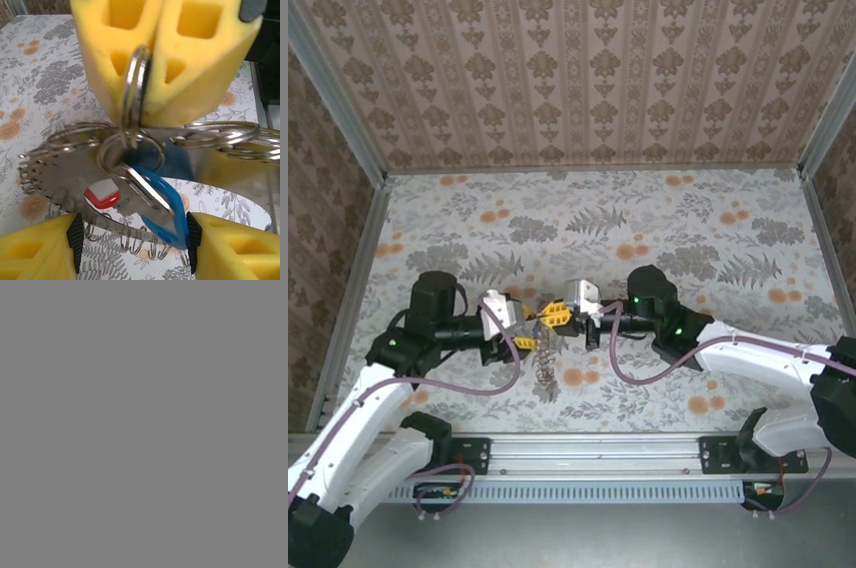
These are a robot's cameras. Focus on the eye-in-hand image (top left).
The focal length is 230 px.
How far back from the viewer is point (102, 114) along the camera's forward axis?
416 mm

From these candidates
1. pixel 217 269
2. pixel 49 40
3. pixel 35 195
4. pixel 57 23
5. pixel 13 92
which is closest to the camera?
pixel 217 269

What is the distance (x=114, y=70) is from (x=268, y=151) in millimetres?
51

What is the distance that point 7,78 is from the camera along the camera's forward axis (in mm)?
512

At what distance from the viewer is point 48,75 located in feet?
1.660

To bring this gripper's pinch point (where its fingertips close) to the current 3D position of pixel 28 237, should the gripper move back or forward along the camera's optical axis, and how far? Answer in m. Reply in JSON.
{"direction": "back", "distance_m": 0.024}

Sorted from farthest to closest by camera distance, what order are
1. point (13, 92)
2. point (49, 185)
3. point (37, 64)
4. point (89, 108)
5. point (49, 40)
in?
point (49, 40) > point (37, 64) > point (13, 92) > point (89, 108) > point (49, 185)

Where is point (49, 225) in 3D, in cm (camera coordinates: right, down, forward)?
(-3.2, 3.0, 7.8)

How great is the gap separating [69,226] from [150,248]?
0.725ft

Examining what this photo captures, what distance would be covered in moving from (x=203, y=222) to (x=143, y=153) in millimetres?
33

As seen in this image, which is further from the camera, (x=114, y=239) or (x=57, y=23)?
(x=57, y=23)

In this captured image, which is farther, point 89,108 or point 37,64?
point 37,64

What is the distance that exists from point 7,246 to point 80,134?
0.129 ft

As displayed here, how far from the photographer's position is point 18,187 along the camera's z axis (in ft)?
1.091

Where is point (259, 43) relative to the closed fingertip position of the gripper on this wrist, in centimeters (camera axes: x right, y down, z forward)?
(6.1, -8.2, 2.0)

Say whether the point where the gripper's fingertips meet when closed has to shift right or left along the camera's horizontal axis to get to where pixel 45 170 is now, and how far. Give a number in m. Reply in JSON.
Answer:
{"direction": "left", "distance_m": 0.033}

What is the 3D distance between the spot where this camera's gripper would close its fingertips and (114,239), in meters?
0.207

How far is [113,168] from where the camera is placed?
78 mm

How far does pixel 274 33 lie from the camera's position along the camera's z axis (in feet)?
0.357

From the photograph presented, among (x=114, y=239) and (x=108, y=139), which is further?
(x=114, y=239)

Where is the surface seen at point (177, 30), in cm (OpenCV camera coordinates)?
(1.0, -3.1, 6.4)

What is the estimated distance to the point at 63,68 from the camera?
0.520 metres

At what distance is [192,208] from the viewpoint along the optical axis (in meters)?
0.297

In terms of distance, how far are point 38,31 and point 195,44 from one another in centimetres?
73.3

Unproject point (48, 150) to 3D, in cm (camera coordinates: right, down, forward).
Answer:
(-3.2, 0.4, 7.7)

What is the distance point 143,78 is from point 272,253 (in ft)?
0.187

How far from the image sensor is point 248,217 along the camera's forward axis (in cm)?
28.5
